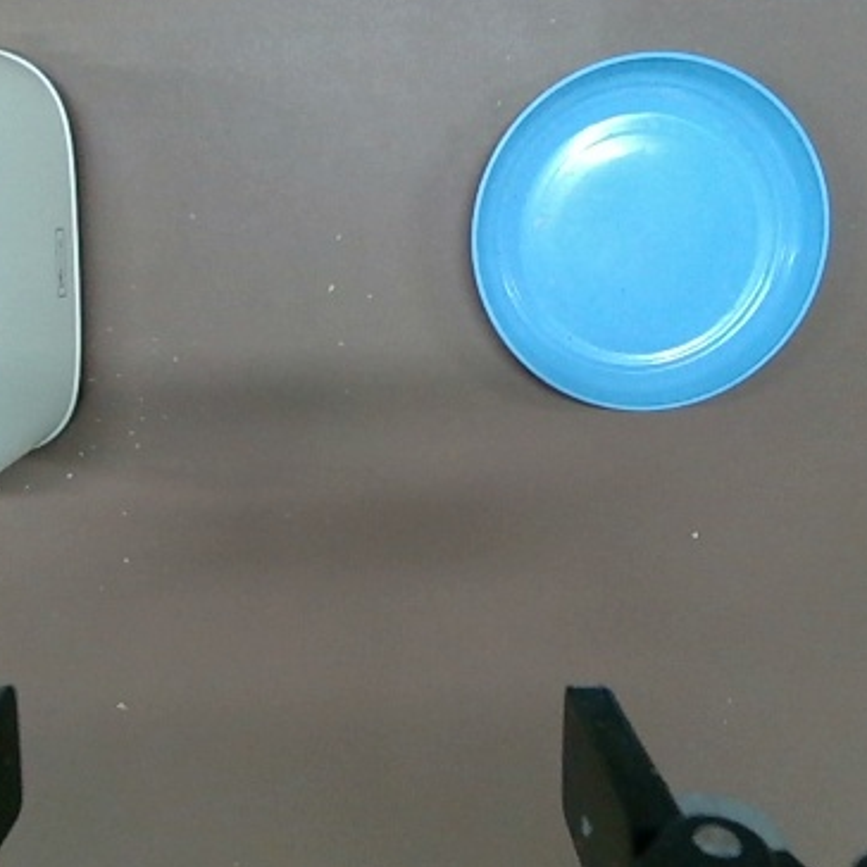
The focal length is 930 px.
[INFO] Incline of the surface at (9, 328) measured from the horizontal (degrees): 89 deg
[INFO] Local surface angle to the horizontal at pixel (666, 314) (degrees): 1 deg
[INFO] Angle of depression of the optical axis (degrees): 75 deg
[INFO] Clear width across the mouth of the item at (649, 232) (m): 0.19 m
